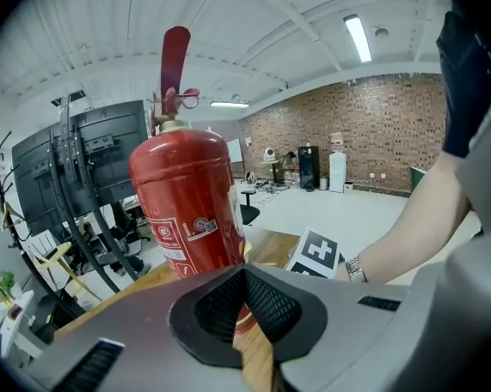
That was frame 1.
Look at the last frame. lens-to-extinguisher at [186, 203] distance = 0.4ft
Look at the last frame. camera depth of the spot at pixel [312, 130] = 8.9ft
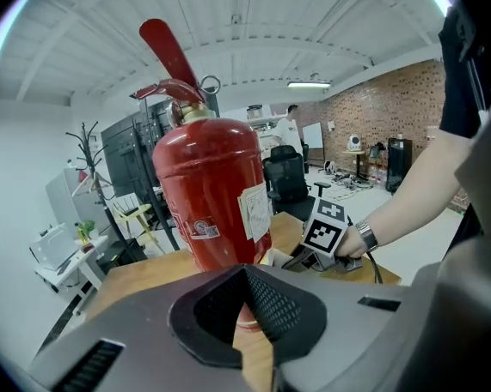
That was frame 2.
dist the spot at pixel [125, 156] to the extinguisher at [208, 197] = 4.3ft
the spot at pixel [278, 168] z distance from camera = 5.0ft
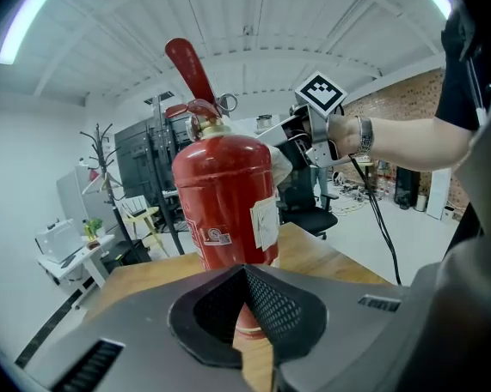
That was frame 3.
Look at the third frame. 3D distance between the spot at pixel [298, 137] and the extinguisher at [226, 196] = 0.5ft
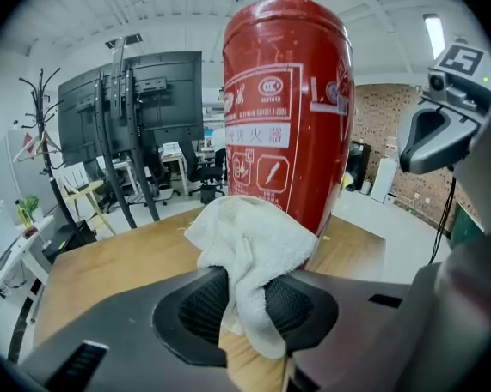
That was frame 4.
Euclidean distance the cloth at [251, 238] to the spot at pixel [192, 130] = 3.1ft
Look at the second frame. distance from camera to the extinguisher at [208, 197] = 0.4ft
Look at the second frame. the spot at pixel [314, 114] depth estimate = 11.6ft
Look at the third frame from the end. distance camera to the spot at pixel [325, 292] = 0.2ft
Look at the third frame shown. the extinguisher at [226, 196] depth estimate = 0.4ft
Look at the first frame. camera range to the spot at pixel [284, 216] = 6.9ft
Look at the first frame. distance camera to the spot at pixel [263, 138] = 12.6ft
